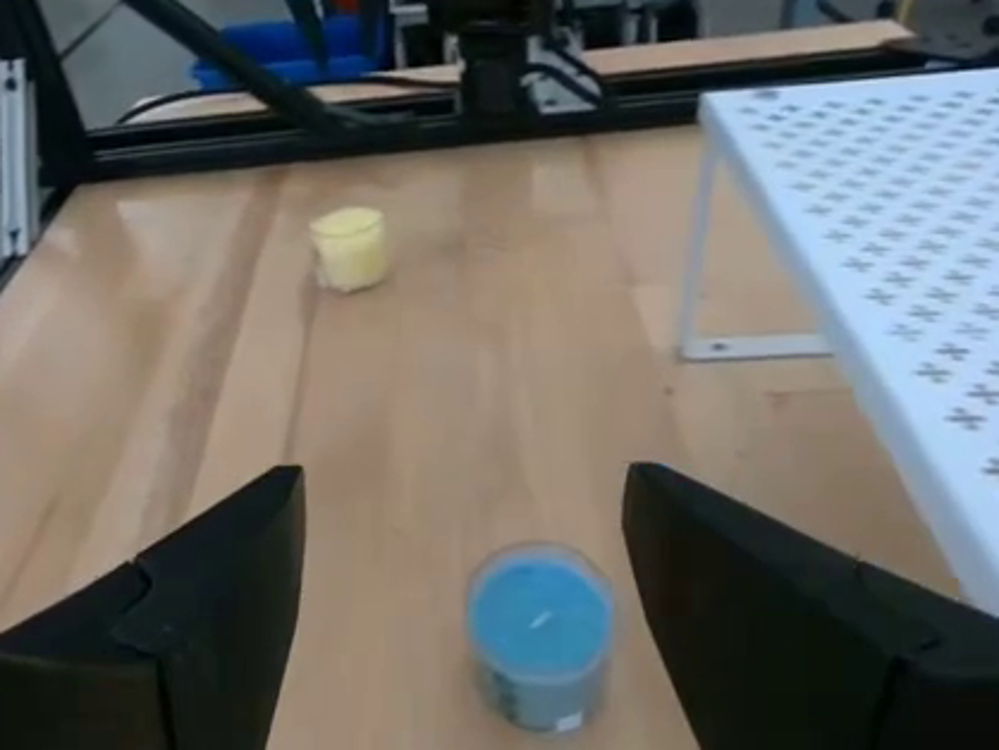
With respect to the yellow jar at pixel (345, 230), what is the relative position of the blue candle at pixel (541, 595) along the camera's left/right, up/down and forward/back axes? Report lengths in mm.
79 millimeters right, then 163 millimeters down, then 210 millimeters back
Quick one: the yellow jar at pixel (345, 230) narrower than 20 millimeters? Answer yes or no.
No
The blue candle at pixel (541, 595) narrower than 30 millimeters? Answer yes or no.
No
